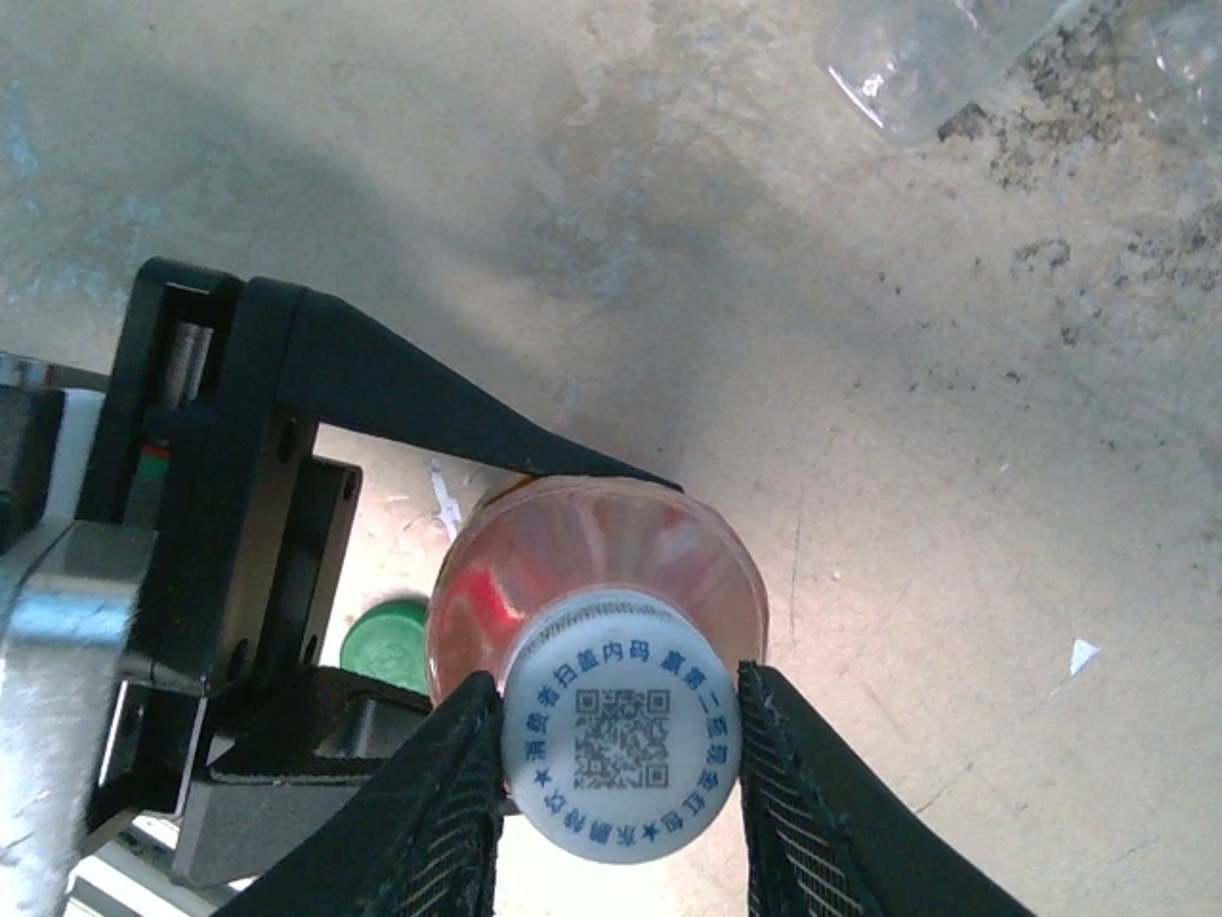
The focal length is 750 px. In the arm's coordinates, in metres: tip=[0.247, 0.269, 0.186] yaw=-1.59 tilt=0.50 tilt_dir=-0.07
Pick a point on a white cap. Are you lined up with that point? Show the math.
White cap: pixel (621, 740)
Where the gripper would land: (622, 709)
Offset right in the picture ≈ -0.001 m
Offset up in the picture ≈ -0.002 m
Picture right, in the arm's axes = (cos(yaw), sin(yaw)) = (cos(-1.59), sin(-1.59)) = (-0.019, -1.000)
Picture up, in the arm's axes = (-sin(yaw), cos(yaw)) = (1.000, -0.019)
Move = offset right × picture right + offset up × picture up = -0.001 × (-0.019, -1.000) + (-0.002) × (1.000, -0.019) = (-0.002, 0.001) m
Target = tip + move = (0.247, 0.269) + (-0.002, 0.001) = (0.245, 0.270) m
Length of the move = √((-0.002)² + 0.001²) = 0.002 m
Lined up (within 0.02 m)? 0.002 < 0.02, so yes
